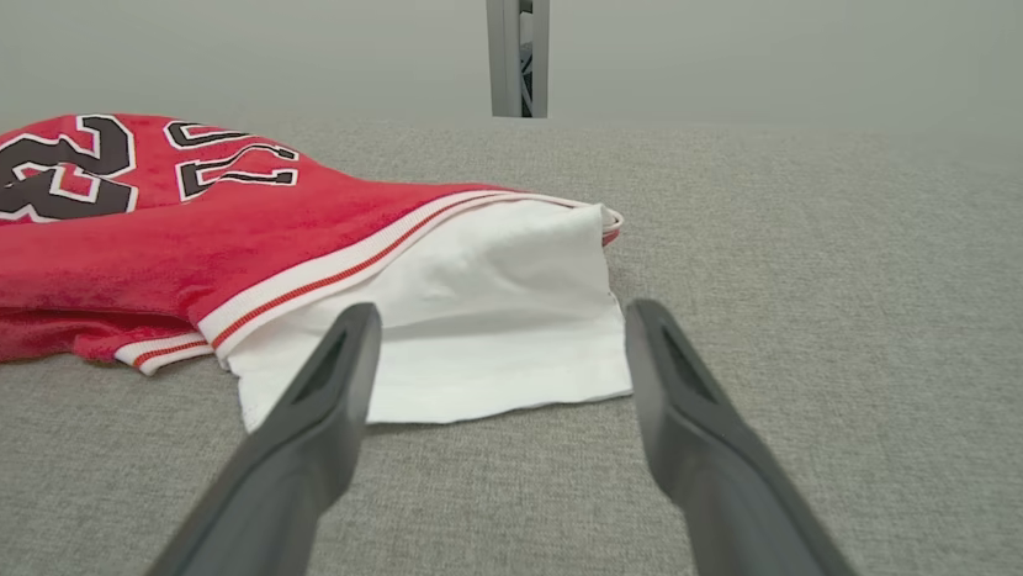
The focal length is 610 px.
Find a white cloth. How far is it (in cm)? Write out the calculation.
Location: (502, 342)
Opposite edges: (412, 244), (440, 422)
Apparent span = √((440 − 412)² + (422 − 244)²) = 180 px
Actual span ≈ 6.1 cm
Depth = focal length × actual span ÷ apparent span = 610 × 6.1 ÷ 180 = 20.7 cm
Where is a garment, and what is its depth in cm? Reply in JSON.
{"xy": [118, 237], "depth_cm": 22.2}
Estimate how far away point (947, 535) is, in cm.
16.4
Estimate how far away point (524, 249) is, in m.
0.20
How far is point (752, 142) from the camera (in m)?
0.38
